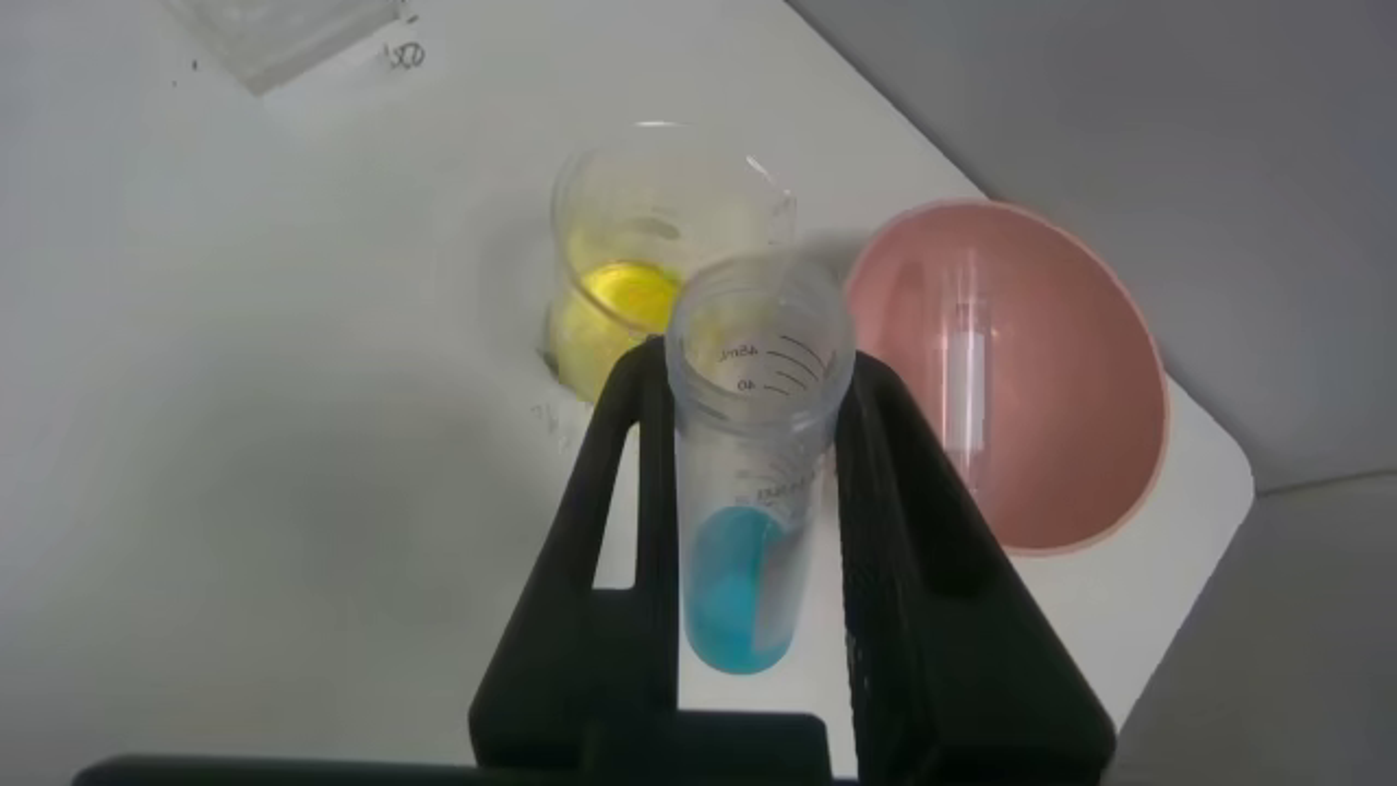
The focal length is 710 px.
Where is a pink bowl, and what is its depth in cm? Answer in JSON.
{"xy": [1075, 374], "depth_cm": 32.4}
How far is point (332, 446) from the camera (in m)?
0.29
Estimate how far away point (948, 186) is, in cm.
39.7
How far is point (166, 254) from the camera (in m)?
0.29
